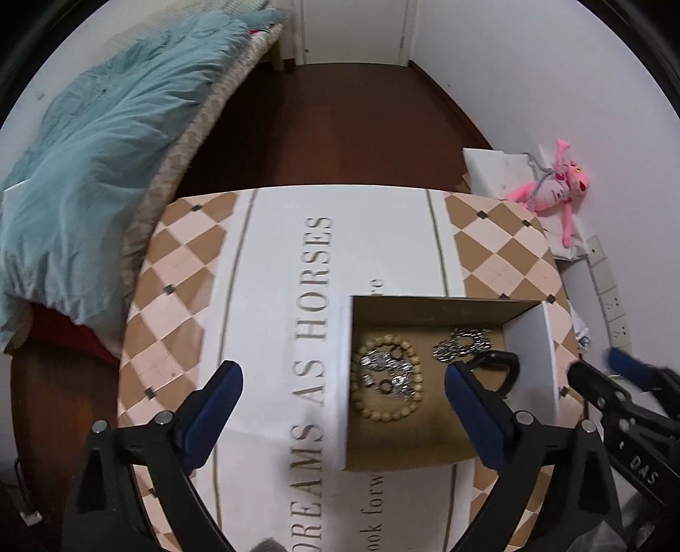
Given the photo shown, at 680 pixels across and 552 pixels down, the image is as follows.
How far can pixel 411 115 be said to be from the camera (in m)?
1.187

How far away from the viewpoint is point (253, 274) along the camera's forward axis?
0.872 ft

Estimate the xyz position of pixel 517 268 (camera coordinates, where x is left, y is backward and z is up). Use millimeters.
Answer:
(-222, -275, 25)

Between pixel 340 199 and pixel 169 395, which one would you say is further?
pixel 340 199

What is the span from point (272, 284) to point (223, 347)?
81 millimetres

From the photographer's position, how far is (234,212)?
301 mm

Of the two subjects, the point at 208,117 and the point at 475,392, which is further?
the point at 208,117

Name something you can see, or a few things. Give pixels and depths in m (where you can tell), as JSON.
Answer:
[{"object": "black band", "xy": [503, 364]}, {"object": "wooden bead bracelet", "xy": [414, 360]}, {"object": "blue duvet", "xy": [85, 148]}, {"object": "silver chain", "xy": [463, 342]}, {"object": "open cardboard box", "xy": [346, 382], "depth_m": 0.157}, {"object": "table", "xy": [179, 271], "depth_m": 0.265}]

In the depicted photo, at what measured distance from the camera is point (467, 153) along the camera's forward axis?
0.741 m

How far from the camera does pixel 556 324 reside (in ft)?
0.800

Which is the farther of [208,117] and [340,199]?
[208,117]

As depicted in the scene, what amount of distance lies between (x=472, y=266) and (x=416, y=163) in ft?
2.997

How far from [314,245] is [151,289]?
0.208 metres

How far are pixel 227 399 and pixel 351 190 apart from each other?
11.22 inches

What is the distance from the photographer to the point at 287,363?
23.0 cm

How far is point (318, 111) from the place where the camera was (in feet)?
3.853

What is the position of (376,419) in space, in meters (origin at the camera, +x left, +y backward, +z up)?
(-0.031, -0.205, -0.114)

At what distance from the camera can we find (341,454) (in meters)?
0.140
